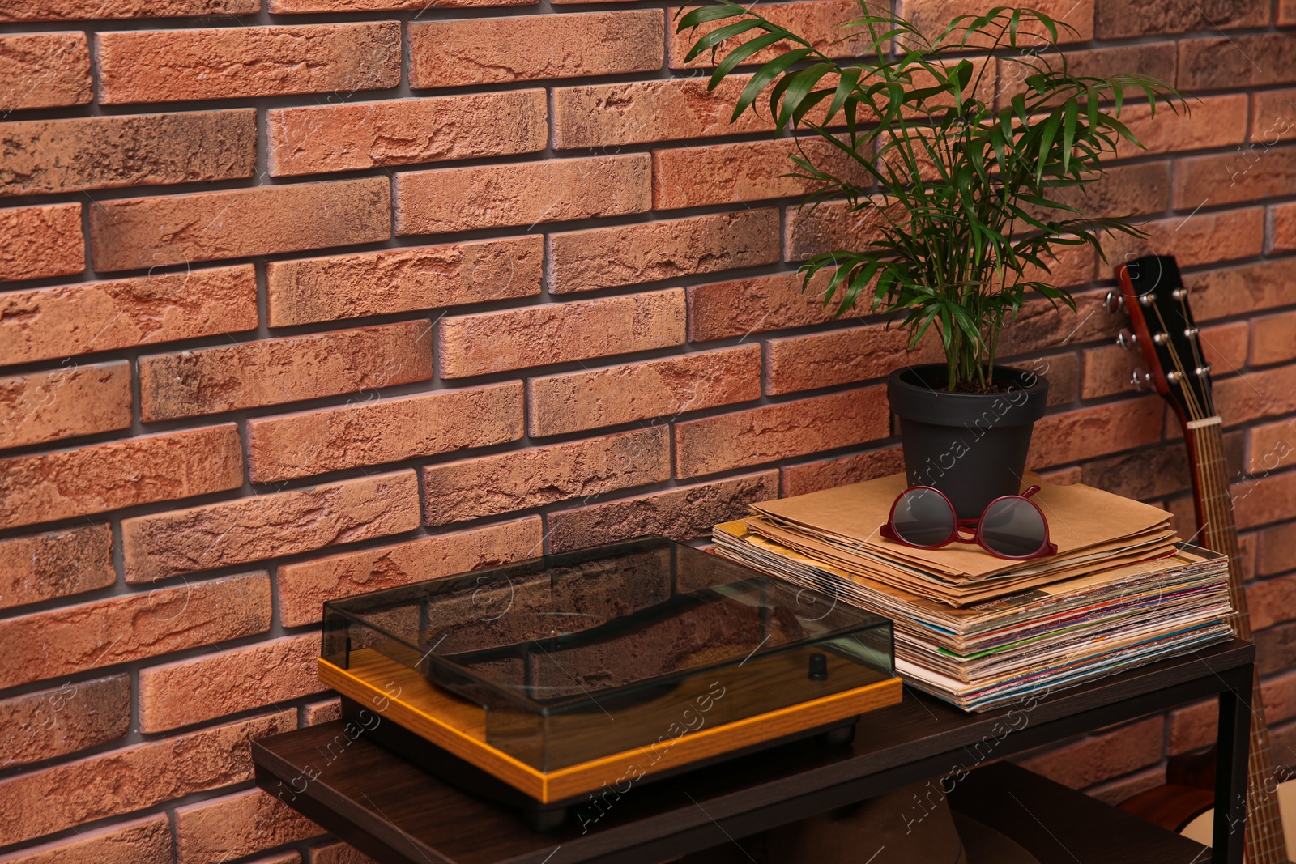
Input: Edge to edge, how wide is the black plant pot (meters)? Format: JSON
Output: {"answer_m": 0.12}
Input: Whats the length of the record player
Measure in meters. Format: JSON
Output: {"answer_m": 0.42}
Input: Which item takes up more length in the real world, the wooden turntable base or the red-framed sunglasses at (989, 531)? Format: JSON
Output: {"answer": "wooden turntable base"}
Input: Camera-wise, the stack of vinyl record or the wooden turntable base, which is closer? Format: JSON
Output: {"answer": "wooden turntable base"}
